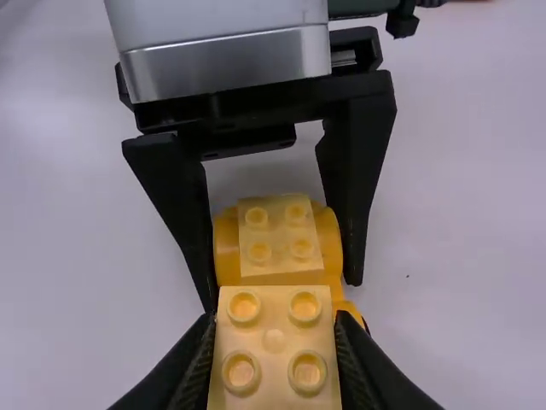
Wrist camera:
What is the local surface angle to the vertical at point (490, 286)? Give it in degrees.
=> 90
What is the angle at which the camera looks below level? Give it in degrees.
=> 53
